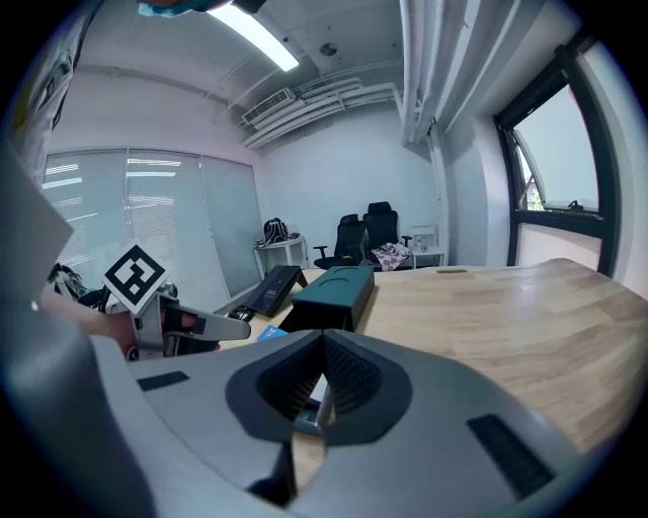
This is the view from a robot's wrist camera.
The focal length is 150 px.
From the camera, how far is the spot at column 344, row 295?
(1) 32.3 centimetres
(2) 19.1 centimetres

1

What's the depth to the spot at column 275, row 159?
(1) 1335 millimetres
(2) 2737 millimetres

2

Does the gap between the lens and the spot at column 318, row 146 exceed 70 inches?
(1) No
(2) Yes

2

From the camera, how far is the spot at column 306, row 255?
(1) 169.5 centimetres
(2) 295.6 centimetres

2

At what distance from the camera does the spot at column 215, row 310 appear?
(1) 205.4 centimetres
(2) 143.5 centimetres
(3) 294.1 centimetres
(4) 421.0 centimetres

1

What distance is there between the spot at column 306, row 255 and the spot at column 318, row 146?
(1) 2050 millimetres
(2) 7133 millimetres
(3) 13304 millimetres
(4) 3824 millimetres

1

